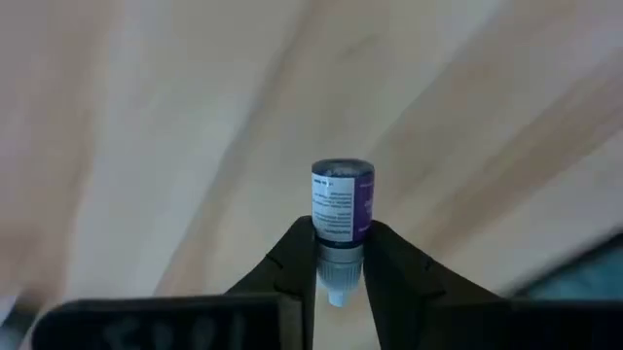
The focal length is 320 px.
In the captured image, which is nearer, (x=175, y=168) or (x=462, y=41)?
(x=462, y=41)

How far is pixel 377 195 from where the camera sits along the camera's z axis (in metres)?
0.134

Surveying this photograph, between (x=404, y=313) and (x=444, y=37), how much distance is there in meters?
0.078

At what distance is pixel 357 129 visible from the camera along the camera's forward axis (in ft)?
0.369

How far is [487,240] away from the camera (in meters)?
0.157

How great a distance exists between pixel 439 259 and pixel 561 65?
0.104m

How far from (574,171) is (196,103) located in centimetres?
15.1

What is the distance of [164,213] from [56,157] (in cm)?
4.3

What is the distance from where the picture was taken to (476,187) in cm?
13.3

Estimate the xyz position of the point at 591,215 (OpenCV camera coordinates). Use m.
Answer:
(0.132, 0.018, 0.148)

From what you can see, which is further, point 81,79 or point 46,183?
point 46,183

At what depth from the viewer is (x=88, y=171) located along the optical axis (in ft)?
0.391

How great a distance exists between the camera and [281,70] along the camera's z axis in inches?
3.83

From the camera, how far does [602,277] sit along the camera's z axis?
0.178 m

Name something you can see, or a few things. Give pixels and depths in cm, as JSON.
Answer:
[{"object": "small food coloring bottle", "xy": [341, 205], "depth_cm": 8.7}]

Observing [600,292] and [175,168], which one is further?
[600,292]

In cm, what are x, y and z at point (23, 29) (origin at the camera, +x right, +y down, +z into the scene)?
(-8.0, -4.1, 8.7)

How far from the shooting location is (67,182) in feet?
0.400
